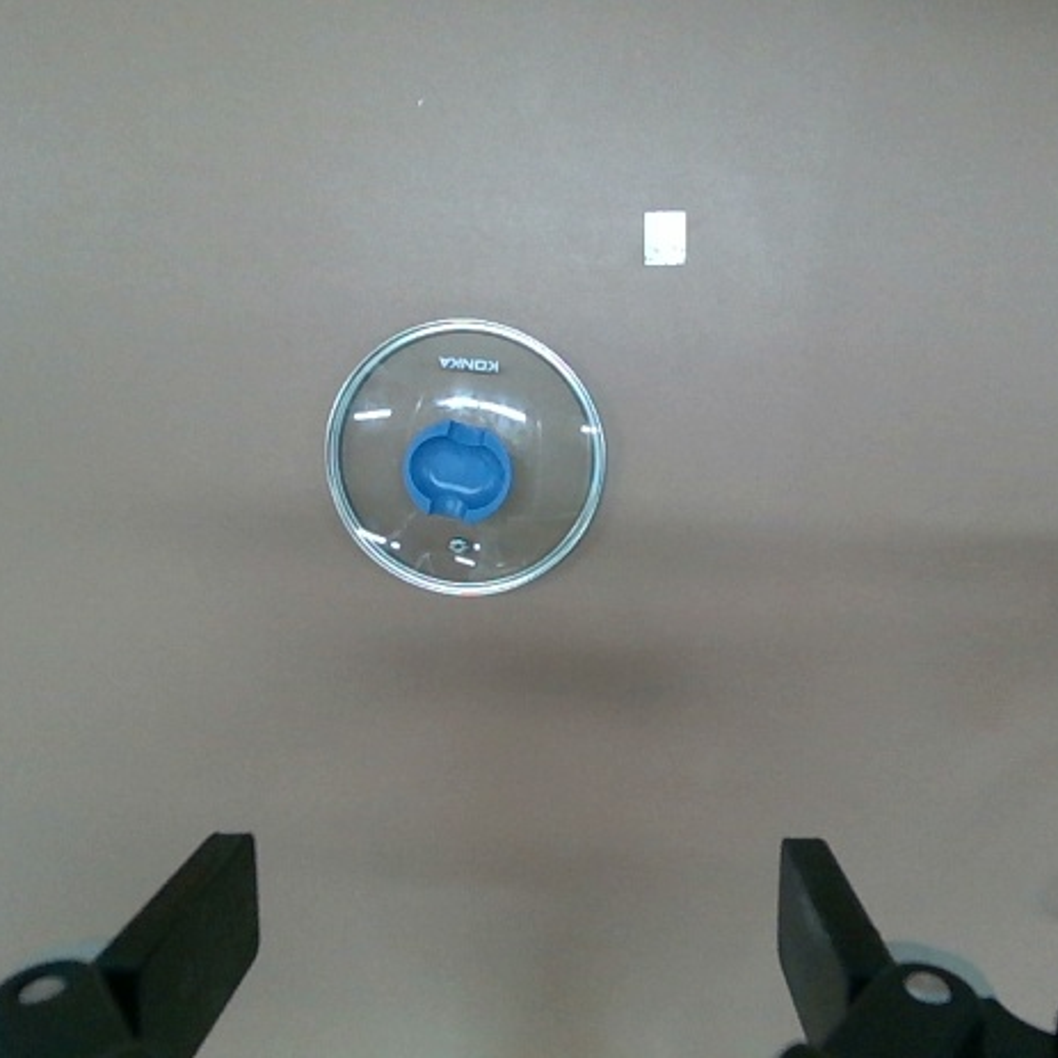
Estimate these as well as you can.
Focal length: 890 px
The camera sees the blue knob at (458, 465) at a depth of 518 mm.
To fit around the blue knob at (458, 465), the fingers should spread 63 mm.
